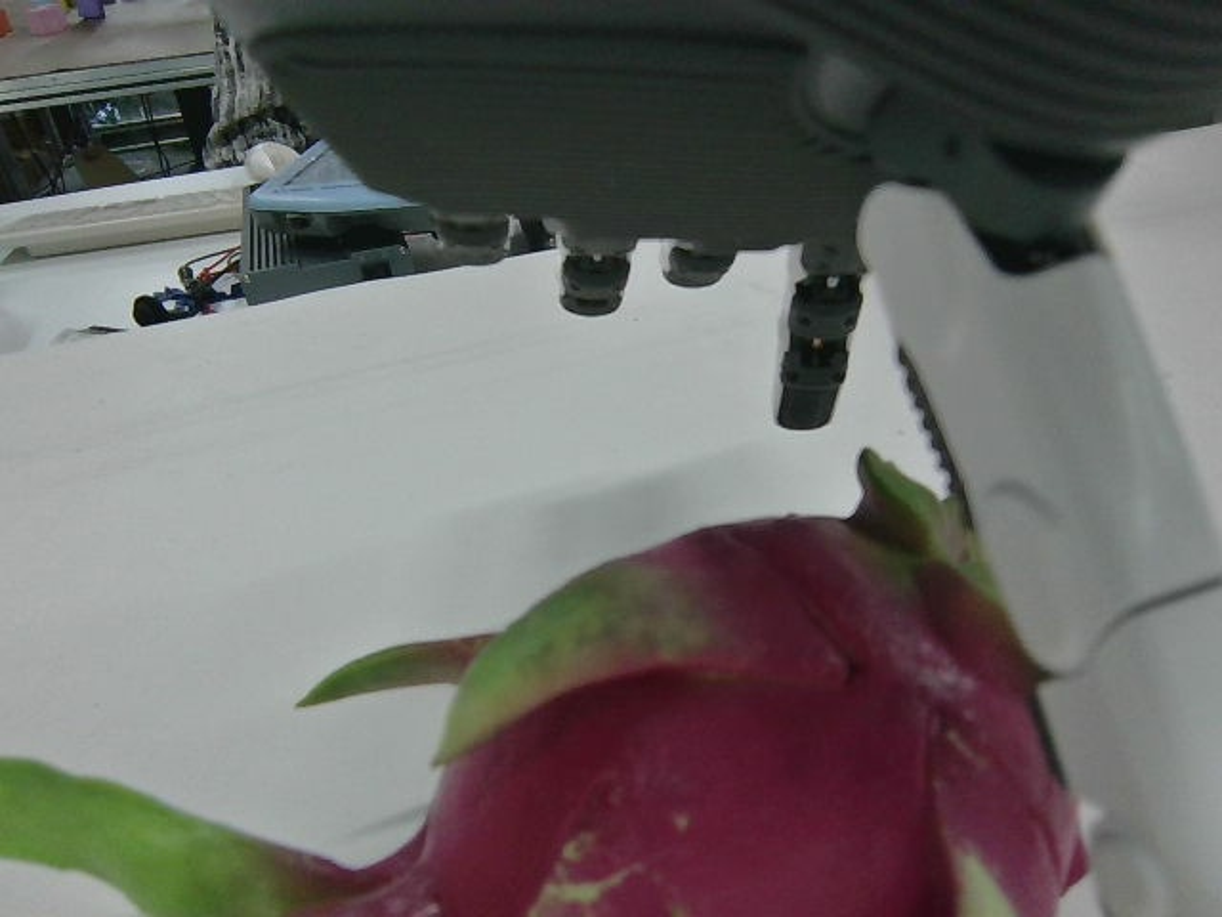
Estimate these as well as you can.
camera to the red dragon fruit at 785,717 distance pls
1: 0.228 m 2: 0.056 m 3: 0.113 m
3
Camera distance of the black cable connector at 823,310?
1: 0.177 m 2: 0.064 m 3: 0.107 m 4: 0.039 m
1
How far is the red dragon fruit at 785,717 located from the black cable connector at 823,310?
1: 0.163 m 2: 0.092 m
2
